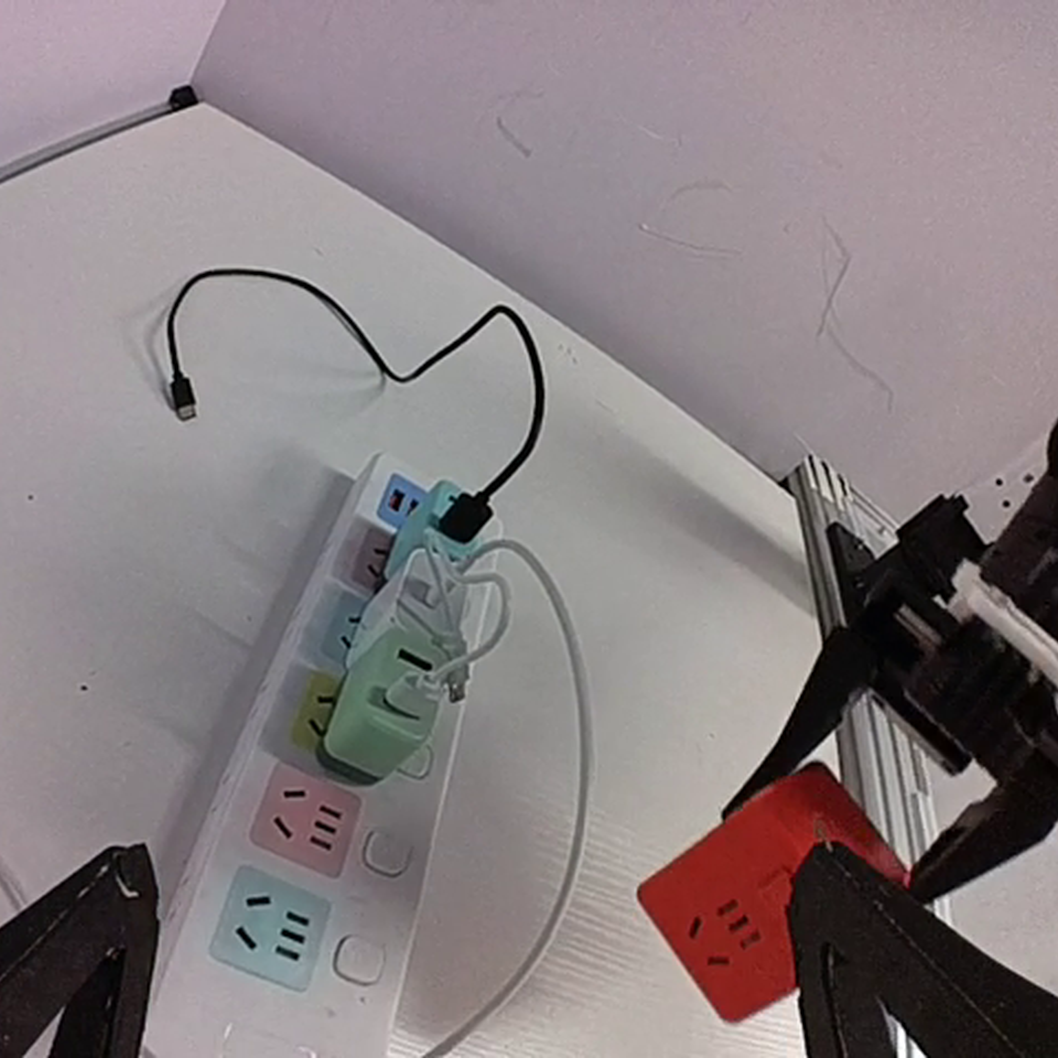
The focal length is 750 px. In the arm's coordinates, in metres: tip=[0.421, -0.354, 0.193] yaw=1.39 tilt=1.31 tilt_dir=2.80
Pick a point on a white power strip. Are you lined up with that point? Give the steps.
White power strip: at (292, 913)
Where the gripper would land if it went straight down: (221, 1015)
Offset right in the image: about 0.018 m
Offset up in the image: about 0.039 m
Image right, in the arm's axes = (cos(yaw), sin(yaw)) = (cos(1.39), sin(1.39)) = (0.180, 0.984)
Image up, in the arm's axes = (-sin(yaw), cos(yaw)) = (-0.984, 0.180)
Move = offset right * image right + offset up * image up = 0.018 * (0.180, 0.984) + 0.039 * (-0.984, 0.180) = (-0.035, 0.025) m
Goal = tip + move = (0.421, -0.354) + (-0.035, 0.025) = (0.386, -0.329) m
Length of the move = sqrt((-0.035)^2 + 0.025^2) = 0.043 m
Lined up (within 0.02 m)? 0.043 >= 0.02, so no
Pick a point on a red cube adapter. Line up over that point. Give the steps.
Red cube adapter: at (719, 902)
Where the gripper would land if it went straight down: (221, 1015)
Offset right in the image: about 0.128 m
Offset up in the image: about 0.037 m
Image right, in the arm's axes = (cos(yaw), sin(yaw)) = (cos(1.39), sin(1.39)) = (0.180, 0.984)
Image up, in the arm's axes = (-sin(yaw), cos(yaw)) = (-0.984, 0.180)
Move = offset right * image right + offset up * image up = 0.128 * (0.180, 0.984) + 0.037 * (-0.984, 0.180) = (-0.013, 0.133) m
Goal = tip + move = (0.421, -0.354) + (-0.013, 0.133) = (0.408, -0.221) m
Length of the move = sqrt((-0.013)^2 + 0.133^2) = 0.134 m
Lined up before the move (within 0.02 m)? 0.134 >= 0.02, so no
